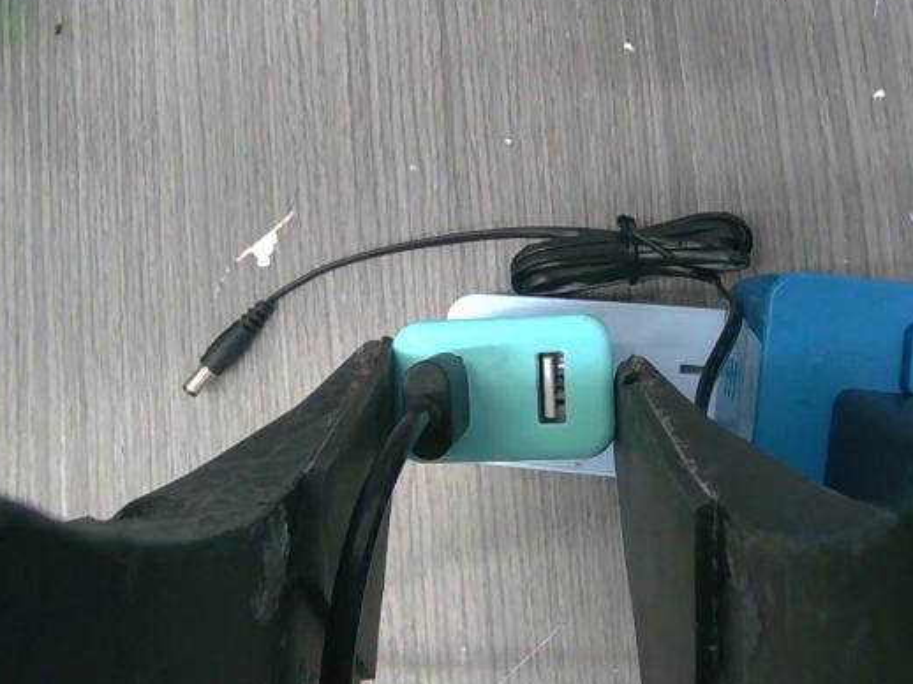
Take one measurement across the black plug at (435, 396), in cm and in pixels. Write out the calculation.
Actual size ≈ 1.6 cm
Endpoints: (431, 356), (442, 456)
Apparent size = sqrt((442 - 431)^2 + (456 - 356)^2) = 101 px
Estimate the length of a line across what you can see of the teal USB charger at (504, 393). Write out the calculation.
Actual size ≈ 2.4 cm
Endpoints: (502, 319), (507, 460)
Apparent size = sqrt((507 - 502)^2 + (460 - 319)^2) = 141 px
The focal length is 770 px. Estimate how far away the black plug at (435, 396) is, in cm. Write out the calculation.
Depth = focal length * actual size / apparent size = 770 * 1.6 / 101 = 12.2 cm
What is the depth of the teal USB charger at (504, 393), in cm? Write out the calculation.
Depth = focal length * actual size / apparent size = 770 * 2.4 / 141 = 13.1 cm
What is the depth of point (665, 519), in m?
0.097
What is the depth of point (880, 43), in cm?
21.7
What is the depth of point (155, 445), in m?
0.237
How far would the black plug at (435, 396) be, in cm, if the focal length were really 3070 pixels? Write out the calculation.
Depth = focal length * actual size / apparent size = 3070 * 1.6 / 101 = 48.6 cm
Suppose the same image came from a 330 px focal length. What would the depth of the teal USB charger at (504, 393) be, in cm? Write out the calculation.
Depth = focal length * actual size / apparent size = 330 * 2.4 / 141 = 5.6 cm
